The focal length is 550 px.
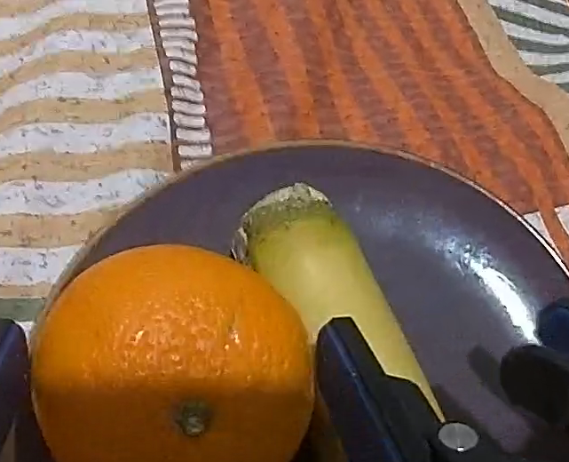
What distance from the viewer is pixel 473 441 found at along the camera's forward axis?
3.03 inches

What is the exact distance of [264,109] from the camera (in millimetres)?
215

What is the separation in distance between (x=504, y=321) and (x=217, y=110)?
13.4cm

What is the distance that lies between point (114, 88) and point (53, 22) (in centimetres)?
4.9

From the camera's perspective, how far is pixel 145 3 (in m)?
0.226

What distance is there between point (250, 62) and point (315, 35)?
0.127 feet

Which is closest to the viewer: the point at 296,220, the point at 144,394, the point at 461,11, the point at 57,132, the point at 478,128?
the point at 144,394

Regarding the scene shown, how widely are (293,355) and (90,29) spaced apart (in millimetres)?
173

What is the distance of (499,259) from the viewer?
0.186 meters

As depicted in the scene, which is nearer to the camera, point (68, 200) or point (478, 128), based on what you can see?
point (68, 200)

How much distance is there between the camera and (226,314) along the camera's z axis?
105 millimetres

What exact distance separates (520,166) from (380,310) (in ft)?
0.407

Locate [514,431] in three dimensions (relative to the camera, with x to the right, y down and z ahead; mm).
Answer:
(79, 66, 162)

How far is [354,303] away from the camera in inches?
5.88

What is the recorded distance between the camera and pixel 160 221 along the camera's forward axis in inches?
6.33

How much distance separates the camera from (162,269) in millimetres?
109

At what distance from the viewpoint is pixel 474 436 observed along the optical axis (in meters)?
0.078

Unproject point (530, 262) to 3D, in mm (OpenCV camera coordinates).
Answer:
(90, 13, 185)

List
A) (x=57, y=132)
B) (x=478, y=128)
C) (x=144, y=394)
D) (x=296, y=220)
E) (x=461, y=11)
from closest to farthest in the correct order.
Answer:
(x=144, y=394), (x=296, y=220), (x=57, y=132), (x=478, y=128), (x=461, y=11)

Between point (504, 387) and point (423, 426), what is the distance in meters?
0.064

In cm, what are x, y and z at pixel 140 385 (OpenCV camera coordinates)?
(-2.5, 2.8, 9.4)

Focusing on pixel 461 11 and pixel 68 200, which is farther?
pixel 461 11

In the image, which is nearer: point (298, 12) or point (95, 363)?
point (95, 363)
